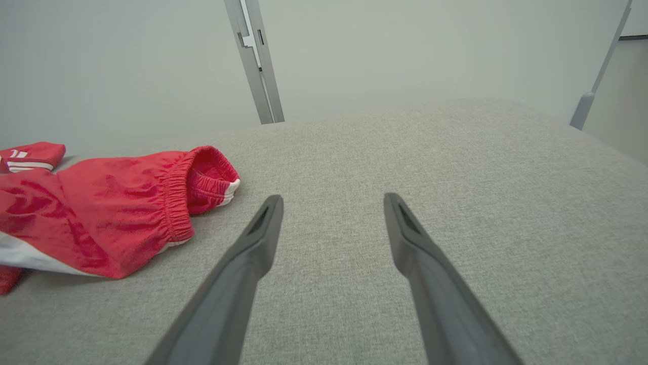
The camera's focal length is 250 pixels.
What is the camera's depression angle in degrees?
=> 39 degrees
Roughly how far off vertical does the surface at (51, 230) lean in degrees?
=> 58 degrees
